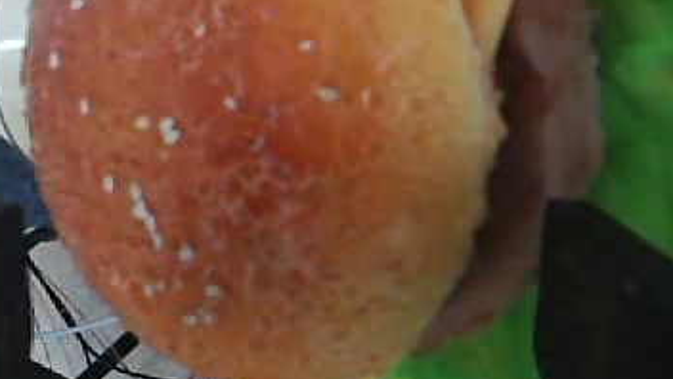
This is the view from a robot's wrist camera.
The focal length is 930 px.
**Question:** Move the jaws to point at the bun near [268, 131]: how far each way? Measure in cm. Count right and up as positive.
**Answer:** (-0.2, 1.7)

